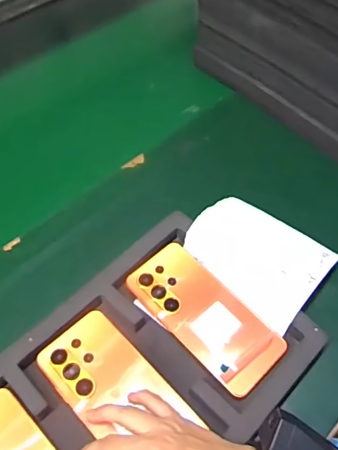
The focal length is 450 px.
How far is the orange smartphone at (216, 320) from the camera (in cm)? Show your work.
Opposite edges: (147, 259), (265, 374)
Physical size parallel to the image plane ≈ 17.3 cm
Apparent size = √((265 − 147)² + (374 − 259)²) = 165 px
Distance = focal length × physical size ÷ apparent size = 450 × 17.3 ÷ 165 = 47.2 cm
